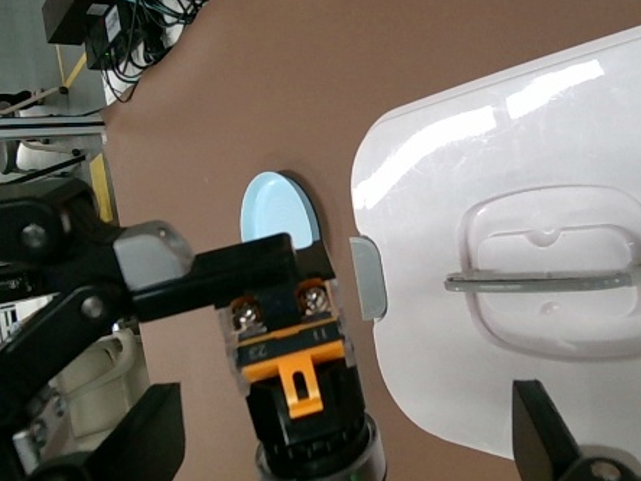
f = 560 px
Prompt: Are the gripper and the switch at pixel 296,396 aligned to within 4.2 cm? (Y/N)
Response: Y

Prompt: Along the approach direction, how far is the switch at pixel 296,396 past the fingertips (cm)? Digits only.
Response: 1.0

